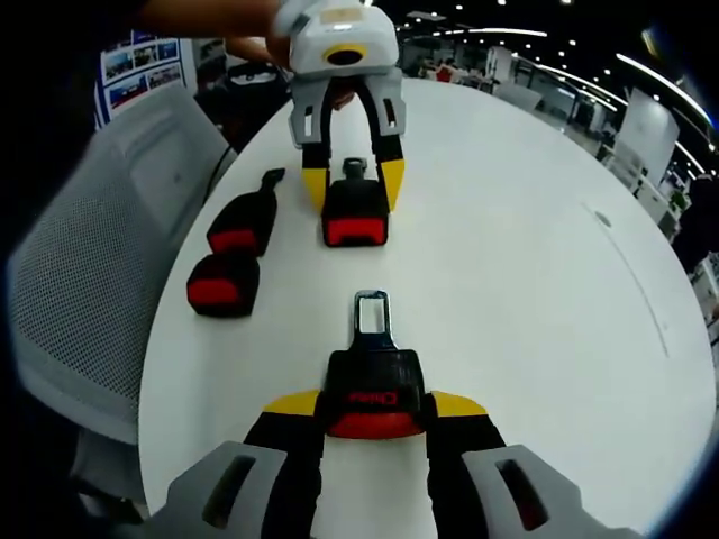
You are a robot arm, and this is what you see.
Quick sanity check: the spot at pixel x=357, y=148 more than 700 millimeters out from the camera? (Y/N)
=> N
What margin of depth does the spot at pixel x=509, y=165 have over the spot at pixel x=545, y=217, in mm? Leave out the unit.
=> 80
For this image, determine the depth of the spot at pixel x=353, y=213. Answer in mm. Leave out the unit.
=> 178
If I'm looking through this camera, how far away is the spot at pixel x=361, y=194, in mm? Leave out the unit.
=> 195
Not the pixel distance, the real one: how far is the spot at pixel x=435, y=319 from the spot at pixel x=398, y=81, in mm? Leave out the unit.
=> 199
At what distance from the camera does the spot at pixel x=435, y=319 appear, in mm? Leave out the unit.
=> 159
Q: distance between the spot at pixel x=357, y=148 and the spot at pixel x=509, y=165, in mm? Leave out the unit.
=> 255
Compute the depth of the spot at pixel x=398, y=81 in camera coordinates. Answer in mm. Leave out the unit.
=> 152
